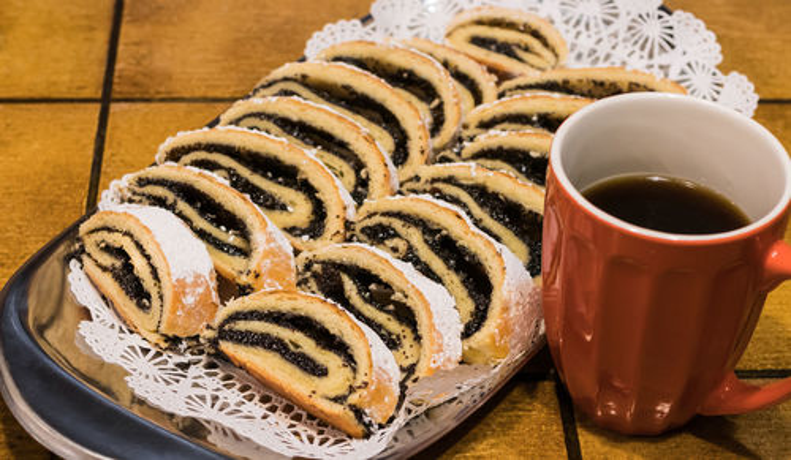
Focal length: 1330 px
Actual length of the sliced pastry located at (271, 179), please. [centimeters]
8.8
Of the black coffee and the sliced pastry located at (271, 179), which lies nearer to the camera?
black coffee
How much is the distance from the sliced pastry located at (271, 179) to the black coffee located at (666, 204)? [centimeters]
19.2
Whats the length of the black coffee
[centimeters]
6.6
